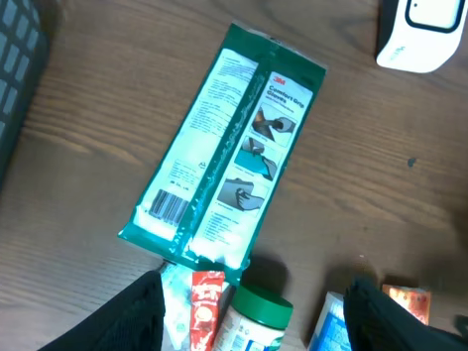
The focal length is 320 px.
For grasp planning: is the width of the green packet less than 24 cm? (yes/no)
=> Yes
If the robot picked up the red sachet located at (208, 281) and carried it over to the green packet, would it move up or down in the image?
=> Up
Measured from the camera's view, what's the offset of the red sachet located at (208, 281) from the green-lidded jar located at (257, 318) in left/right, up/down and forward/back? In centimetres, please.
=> Left by 5.1 cm, up by 3.3 cm, forward by 1.6 cm
